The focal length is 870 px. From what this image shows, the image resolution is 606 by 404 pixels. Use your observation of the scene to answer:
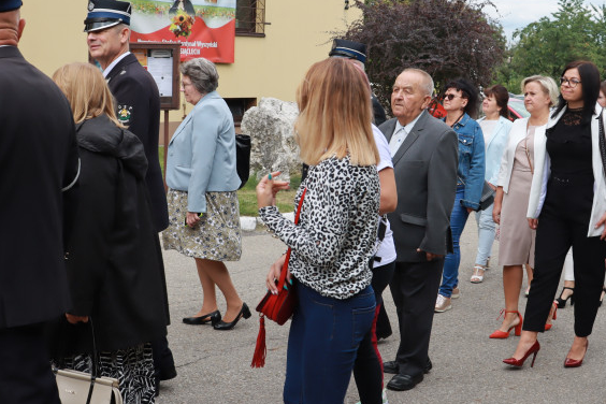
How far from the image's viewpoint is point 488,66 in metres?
12.4

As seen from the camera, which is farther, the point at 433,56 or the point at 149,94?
the point at 433,56

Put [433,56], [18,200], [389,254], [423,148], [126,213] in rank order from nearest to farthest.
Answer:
[18,200] → [126,213] → [389,254] → [423,148] → [433,56]

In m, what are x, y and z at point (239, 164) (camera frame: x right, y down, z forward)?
(-0.48, -0.28, 6.53)

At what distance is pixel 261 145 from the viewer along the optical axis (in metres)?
14.4

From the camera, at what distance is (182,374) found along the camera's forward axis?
566cm

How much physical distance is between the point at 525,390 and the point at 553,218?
1201 mm

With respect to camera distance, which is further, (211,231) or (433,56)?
(433,56)

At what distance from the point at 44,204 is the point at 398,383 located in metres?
3.08

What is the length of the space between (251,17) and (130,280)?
620 inches

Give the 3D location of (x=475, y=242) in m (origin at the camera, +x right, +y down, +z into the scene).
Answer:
(2.19, 0.51, 11.02)

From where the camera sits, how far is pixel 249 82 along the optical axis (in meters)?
18.9

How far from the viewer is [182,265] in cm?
884

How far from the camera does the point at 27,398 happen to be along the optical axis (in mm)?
3050

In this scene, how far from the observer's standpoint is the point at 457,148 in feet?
17.8

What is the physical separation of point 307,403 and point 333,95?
125cm

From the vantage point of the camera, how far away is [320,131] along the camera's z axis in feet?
11.6

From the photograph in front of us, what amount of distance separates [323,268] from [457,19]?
9333mm

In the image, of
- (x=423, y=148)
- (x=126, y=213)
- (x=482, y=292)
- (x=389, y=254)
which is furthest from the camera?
(x=482, y=292)

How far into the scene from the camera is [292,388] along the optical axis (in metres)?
3.74

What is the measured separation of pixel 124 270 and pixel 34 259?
0.74m

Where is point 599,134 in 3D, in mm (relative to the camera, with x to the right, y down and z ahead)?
(2010, -456, 5873)

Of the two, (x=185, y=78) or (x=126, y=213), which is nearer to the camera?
(x=126, y=213)
